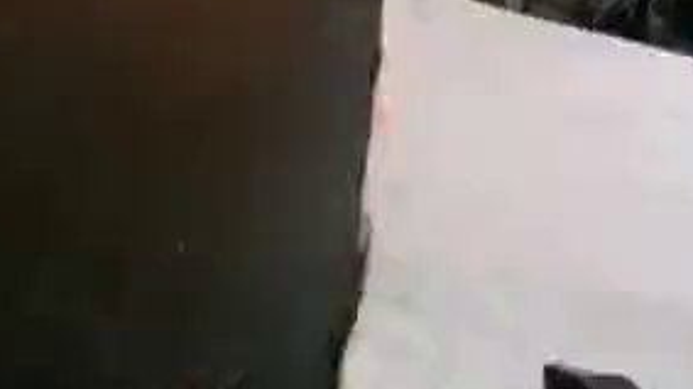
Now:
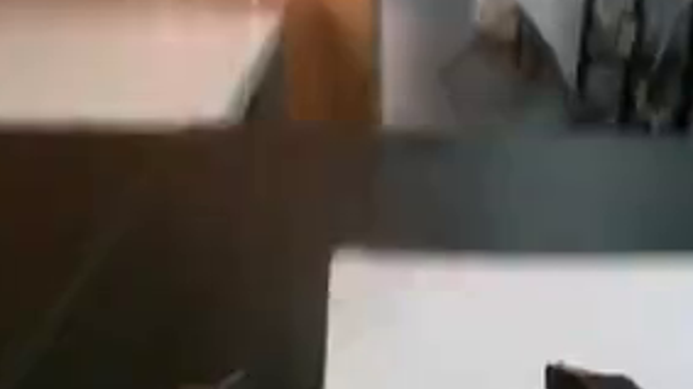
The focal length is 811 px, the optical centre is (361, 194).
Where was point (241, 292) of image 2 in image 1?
[162, 100]
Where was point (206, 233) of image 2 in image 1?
[132, 34]
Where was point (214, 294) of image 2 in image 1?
[131, 96]
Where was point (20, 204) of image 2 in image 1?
out of view
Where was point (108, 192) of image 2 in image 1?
out of view
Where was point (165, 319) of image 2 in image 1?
[70, 108]
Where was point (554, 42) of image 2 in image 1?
out of view
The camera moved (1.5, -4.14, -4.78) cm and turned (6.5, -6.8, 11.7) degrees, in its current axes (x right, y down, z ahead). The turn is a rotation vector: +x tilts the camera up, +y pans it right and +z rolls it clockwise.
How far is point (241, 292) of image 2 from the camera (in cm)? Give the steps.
In image 1: (162, 100)
Lens distortion: small
With the camera's turn undone = (162, 100) rotated by (-6.5, 6.8, -11.7) degrees = (256, 224)
Shift in y = 224 - 292 = -68 px
Pixels from centre = 224 - 194 = 30 px
Depth = (focal length * move down - pixels from centre * move ahead) / shift = (811 * (-4.14) - 30 * (-4.78)) / (-68) = (-3357.54 - (-143.4)) / (-68) = -3214.14 / (-68) = 47.3 cm
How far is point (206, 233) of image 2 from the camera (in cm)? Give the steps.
In image 1: (132, 34)
Lens distortion: small
With the camera's turn undone = (132, 34) rotated by (-6.5, 6.8, -11.7) degrees = (217, 168)
Shift in y = 168 - 233 = -65 px
Pixels from centre = 168 - 194 = -26 px
Depth = (focal length * move down - pixels from centre * move ahead) / shift = (811 * (-4.14) - (-26) * (-4.78)) / (-65) = (-3357.54 - 124.28) / (-65) = -3481.82 / (-65) = 53.6 cm
